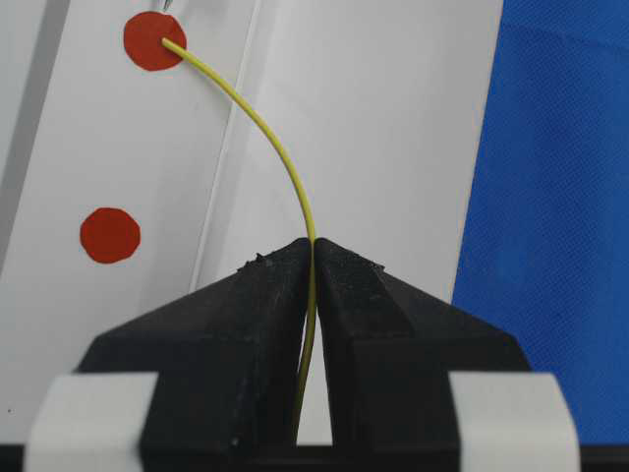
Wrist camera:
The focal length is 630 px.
Calculate the distance from the surface at [162, 420] to the surface at [245, 127].
1. 0.086 metres
2. 0.152 metres
Answer: 2. 0.152 metres
If I drew a straight line from the surface at [345, 454] to the surface at [296, 291], how long would it be?
1. 0.061 metres
2. 0.121 metres
Answer: 1. 0.061 metres
Give me the depth of the surface at [455, 275].
1. 0.214 metres
2. 0.108 metres
Answer: 1. 0.214 metres
